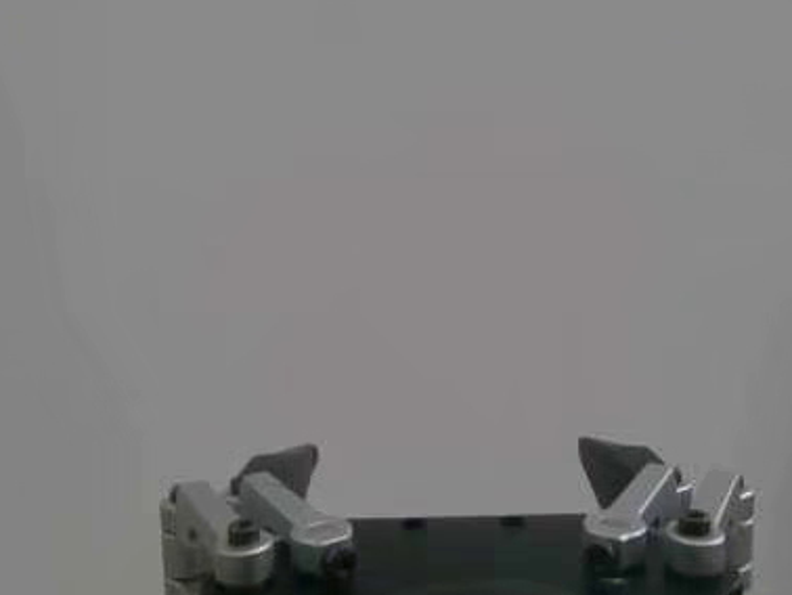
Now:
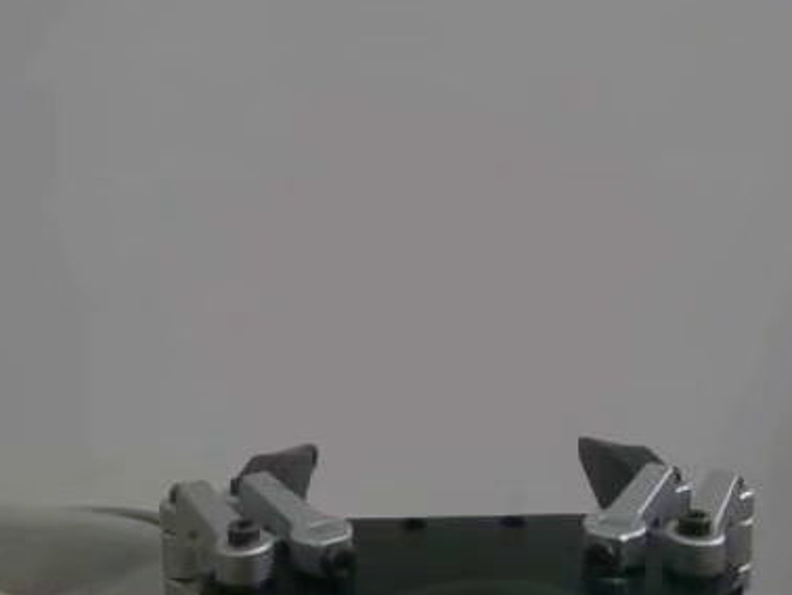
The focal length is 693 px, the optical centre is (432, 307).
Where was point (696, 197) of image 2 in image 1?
[681, 240]
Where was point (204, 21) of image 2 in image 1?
[186, 107]
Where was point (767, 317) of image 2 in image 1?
[763, 353]
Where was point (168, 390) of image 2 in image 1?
[174, 474]
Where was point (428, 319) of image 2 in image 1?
[427, 381]
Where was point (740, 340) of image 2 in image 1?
[738, 378]
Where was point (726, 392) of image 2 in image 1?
[728, 431]
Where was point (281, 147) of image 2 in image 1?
[270, 223]
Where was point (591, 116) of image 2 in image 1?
[571, 169]
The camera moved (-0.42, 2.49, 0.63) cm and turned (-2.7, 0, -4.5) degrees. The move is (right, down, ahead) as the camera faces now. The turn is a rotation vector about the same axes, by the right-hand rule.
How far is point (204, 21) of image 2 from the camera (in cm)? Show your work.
In image 1: (186, 107)
Lens distortion: small
With the camera's turn undone = (186, 107) rotated by (2.7, 0, 4.5) degrees = (200, 52)
Parallax in y = 52 - 21 = 31 px
Pixels from centre = 52 - 307 = -255 px
Depth = (focal length × move down - pixels from centre × move ahead) / parallax = (693 × 2.49 - (-255) × 0.63) / 31 = (1725.57 - (-160.65)) / 31 = 1886.22 / 31 = 60.8 cm
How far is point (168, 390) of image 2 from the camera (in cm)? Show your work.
In image 1: (174, 474)
Lens distortion: small
With the camera's turn undone = (174, 474) rotated by (2.7, 0, 4.5) degrees = (166, 419)
Parallax in y = 419 - 390 = 29 px
Pixels from centre = 419 - 307 = 112 px
Depth = (focal length × move down - pixels from centre × move ahead) / parallax = (693 × 2.49 - 112 × 0.63) / 29 = (1725.57 - 70.56) / 29 = 1655.01 / 29 = 57.1 cm
